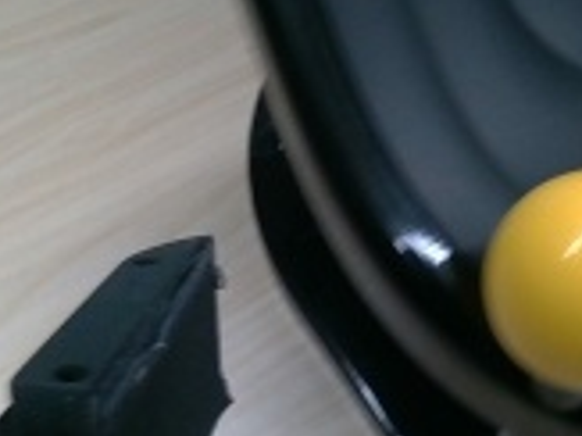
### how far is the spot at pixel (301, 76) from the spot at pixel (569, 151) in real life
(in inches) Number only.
2.2

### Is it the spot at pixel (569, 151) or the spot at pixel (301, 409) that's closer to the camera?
spot at pixel (569, 151)

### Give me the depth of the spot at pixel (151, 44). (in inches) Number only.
13.8

